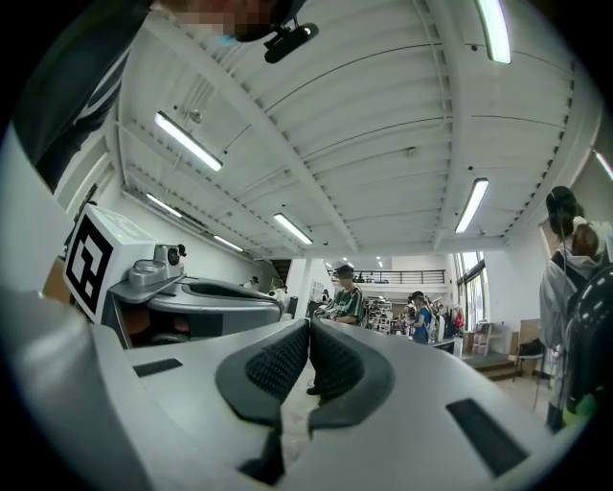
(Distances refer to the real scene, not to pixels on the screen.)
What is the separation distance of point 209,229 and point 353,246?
196.54 inches

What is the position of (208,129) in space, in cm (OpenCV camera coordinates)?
(-156.4, -180.9, 163.1)

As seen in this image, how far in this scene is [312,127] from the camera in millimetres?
1524

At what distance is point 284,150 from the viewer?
1.797 m

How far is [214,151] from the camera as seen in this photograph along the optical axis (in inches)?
78.91

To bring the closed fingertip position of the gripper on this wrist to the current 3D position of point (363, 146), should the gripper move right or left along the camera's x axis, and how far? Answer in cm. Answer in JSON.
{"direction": "right", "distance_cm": 73.1}

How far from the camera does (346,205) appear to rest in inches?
108.65

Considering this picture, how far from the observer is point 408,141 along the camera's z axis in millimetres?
1359

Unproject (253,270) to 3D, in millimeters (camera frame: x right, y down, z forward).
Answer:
(-2287, 1056, 5752)

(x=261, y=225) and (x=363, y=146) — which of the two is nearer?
(x=363, y=146)

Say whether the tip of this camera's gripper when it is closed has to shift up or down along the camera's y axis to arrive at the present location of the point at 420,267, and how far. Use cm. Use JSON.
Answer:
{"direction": "down", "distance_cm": 92.0}

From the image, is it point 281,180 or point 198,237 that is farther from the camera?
point 198,237

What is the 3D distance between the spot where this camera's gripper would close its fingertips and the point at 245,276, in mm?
6134

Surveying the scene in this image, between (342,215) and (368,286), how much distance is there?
4.428m

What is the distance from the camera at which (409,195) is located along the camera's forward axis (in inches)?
82.86

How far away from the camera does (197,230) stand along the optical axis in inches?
178.58

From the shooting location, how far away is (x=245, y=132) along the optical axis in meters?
1.689

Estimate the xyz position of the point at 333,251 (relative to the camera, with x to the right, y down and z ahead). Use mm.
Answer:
(808, 197, 4531)

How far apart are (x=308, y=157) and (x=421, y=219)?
2.527 m

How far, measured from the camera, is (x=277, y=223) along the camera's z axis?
13.109ft

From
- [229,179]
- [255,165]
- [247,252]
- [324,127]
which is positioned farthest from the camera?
[247,252]

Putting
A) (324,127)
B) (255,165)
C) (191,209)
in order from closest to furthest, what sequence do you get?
(324,127) < (255,165) < (191,209)

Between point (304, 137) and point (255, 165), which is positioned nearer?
point (304, 137)

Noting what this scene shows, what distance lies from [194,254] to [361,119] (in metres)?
5.906

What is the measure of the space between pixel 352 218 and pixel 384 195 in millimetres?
904

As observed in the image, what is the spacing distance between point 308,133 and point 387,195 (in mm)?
1616

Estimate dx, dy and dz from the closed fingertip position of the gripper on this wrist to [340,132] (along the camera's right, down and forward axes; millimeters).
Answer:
(411, -1470, 1421)
